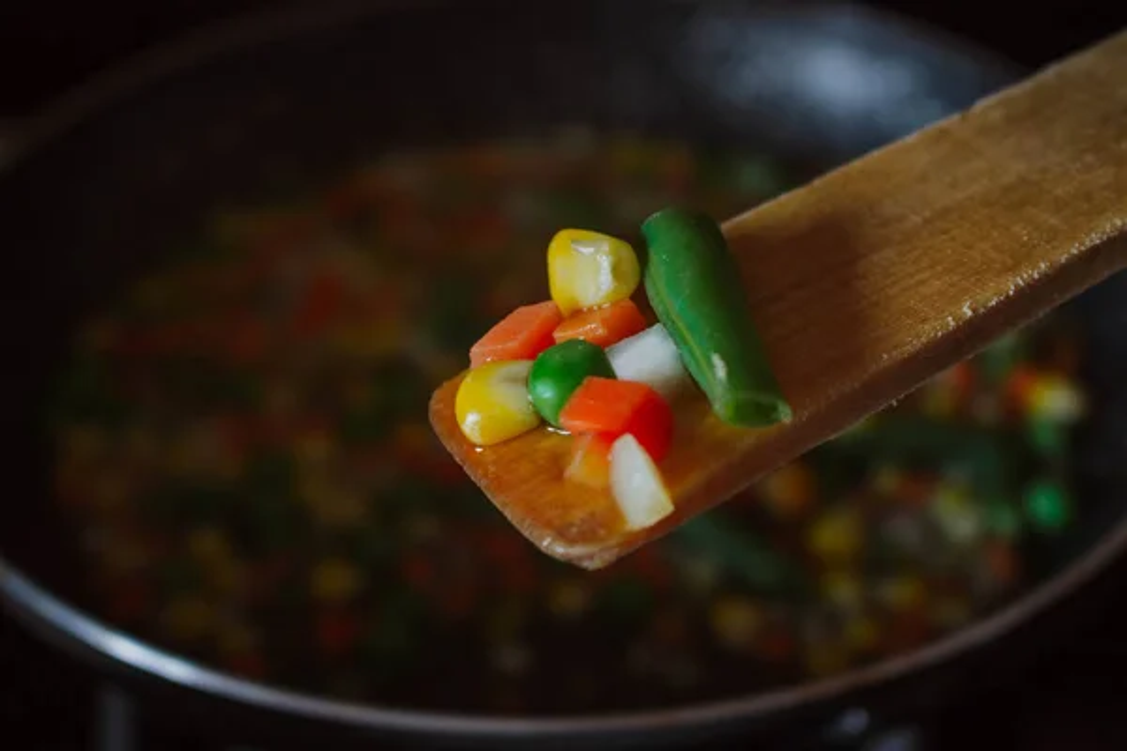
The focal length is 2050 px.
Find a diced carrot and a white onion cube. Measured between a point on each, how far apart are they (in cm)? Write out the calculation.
Diced carrot: pixel (620, 413), depth ≈ 20.9 cm
White onion cube: pixel (637, 485), depth ≈ 20.5 cm
Gap across the image ≈ 0.7 cm
Depth gap = 20.9 - 20.5 = 0.4 cm
Distance = √(gap across the image² + depth gap²) = √(0.7² + 0.4²) = 0.8 cm
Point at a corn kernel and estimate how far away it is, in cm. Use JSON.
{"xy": [590, 269], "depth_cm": 22.2}
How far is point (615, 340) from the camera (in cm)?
22.2
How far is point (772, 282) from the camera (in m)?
0.227
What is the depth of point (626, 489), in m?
0.205
